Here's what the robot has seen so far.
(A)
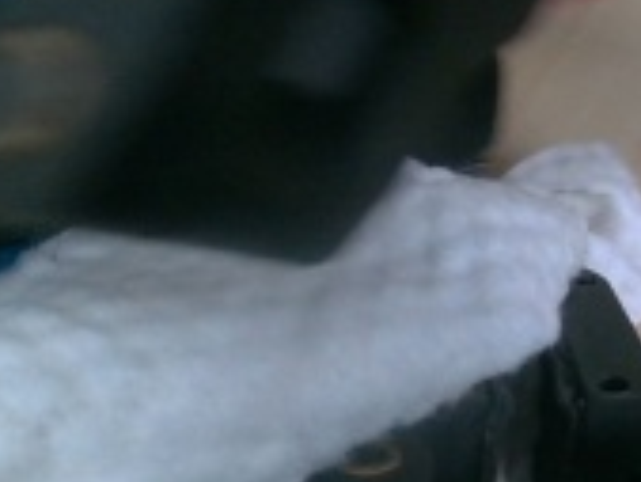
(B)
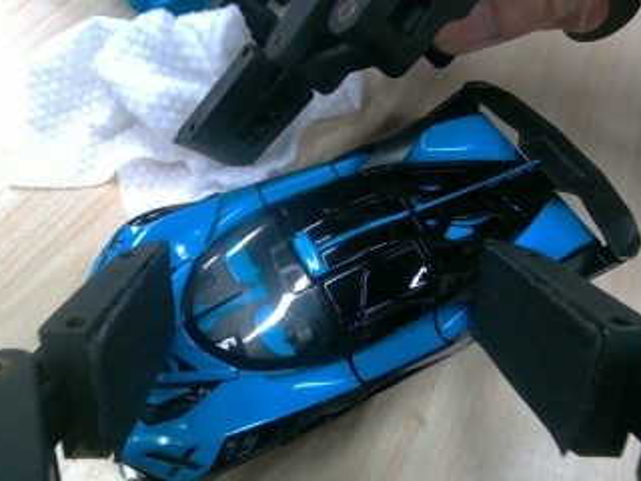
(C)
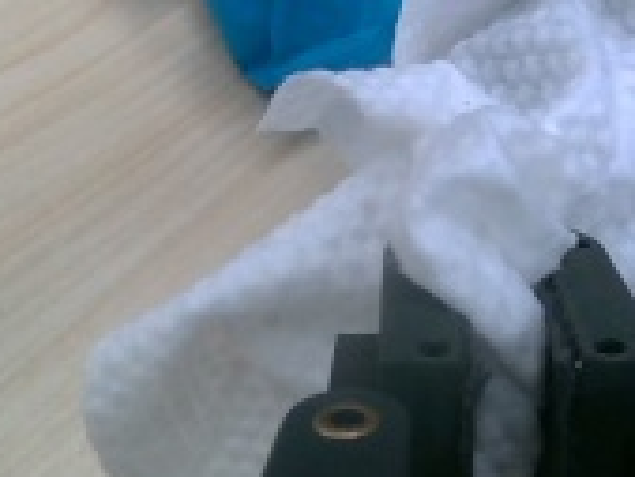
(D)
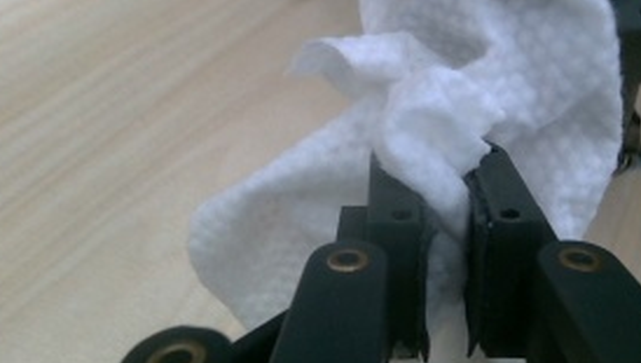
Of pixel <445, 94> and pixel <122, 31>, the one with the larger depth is pixel <122, 31>.
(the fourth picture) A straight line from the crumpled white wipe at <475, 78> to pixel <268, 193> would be 4.6 centimetres long.
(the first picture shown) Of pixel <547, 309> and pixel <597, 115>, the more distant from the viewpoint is pixel <597, 115>.
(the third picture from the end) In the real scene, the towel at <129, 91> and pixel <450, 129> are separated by 9.9 centimetres, point to point.
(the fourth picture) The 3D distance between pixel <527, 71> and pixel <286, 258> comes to 6.1 centimetres.
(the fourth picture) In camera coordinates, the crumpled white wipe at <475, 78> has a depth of 8.5 centimetres.
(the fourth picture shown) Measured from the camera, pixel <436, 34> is 9.0 centimetres away.
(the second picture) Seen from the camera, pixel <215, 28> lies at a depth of 12.6 centimetres.
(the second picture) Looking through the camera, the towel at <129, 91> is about 12.9 centimetres away.
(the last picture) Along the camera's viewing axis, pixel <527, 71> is 8.2 centimetres out.
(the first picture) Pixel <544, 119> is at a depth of 13.7 centimetres.
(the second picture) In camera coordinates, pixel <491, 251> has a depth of 8.9 centimetres.
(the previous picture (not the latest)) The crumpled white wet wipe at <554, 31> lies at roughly 9.5 centimetres from the camera.
